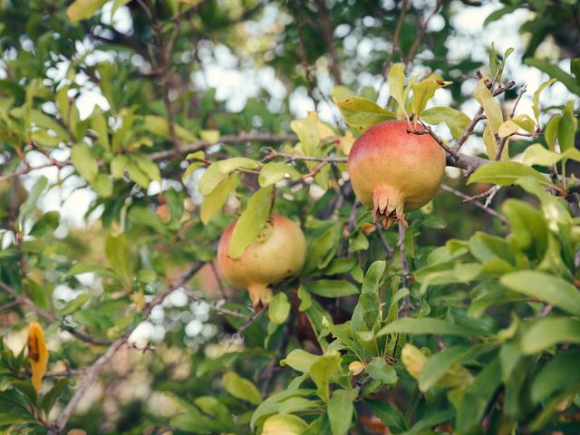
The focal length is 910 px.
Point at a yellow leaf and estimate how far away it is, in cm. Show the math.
Pixel: (37, 353)
Endpoints: (35, 322), (39, 389)
Size in pixels = √((39 - 35)² + (389 - 322)²) = 67 px
Physical size ≈ 5.8 cm
Depth = focal length × physical size / size in pixels = 910 × 5.8 / 67 = 78.8 cm
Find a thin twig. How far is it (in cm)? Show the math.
Pixel: (404, 271)
Endpoints: (400, 222), (406, 315)
Size in pixels = √((406 - 400)² + (315 - 222)²) = 93 px
Physical size ≈ 7.6 cm
Depth = focal length × physical size / size in pixels = 910 × 7.6 / 93 = 74.4 cm
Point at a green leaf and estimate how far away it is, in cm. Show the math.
Pixel: (427, 327)
Endpoints: (381, 328), (480, 333)
Size in pixels = √((480 - 381)² + (333 - 328)²) = 99 px
Physical size ≈ 6.4 cm
Depth = focal length × physical size / size in pixels = 910 × 6.4 / 99 = 58.8 cm
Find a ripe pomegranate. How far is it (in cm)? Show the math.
Pixel: (395, 169)
Endpoints: (384, 227), (406, 121)
Size in pixels = √((406 - 384)² + (227 - 121)²) = 108 px
Physical size ≈ 8.0 cm
Depth = focal length × physical size / size in pixels = 910 × 8.0 / 108 = 67.4 cm
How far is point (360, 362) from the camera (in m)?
0.673
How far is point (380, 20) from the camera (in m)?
1.155
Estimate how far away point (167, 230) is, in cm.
97.4
